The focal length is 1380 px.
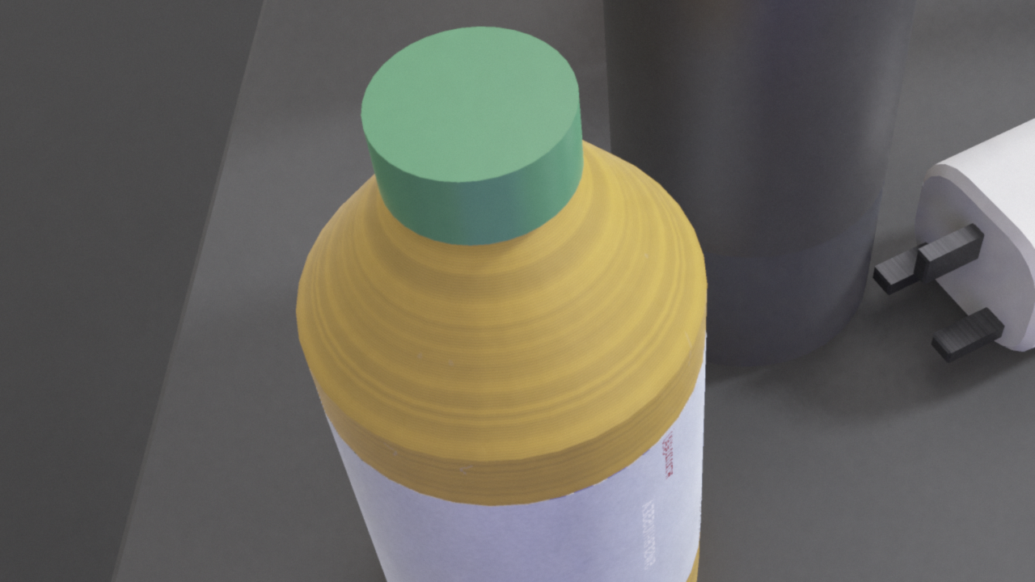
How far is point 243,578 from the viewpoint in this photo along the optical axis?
296mm

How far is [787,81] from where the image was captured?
0.247 meters

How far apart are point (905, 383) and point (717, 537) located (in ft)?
0.190

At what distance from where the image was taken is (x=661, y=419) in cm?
21.2

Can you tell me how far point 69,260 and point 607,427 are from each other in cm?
144.1

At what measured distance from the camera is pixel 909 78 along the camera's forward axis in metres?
0.370

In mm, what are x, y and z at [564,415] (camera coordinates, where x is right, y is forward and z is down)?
(7, 200, 18)

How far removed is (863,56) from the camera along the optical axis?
0.249 m

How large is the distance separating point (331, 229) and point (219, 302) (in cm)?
13.1

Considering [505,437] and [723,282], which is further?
[723,282]

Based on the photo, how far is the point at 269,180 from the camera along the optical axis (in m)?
0.368

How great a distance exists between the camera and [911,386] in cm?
31.1

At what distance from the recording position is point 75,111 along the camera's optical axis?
169.6cm

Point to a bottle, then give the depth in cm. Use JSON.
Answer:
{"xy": [509, 331], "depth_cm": 19.6}

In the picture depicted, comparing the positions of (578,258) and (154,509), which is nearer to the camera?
(578,258)

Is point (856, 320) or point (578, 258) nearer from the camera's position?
point (578, 258)

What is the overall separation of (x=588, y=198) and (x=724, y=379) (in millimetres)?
127

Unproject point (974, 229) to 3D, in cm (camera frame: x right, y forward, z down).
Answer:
(9.9, 29.9, -1.3)
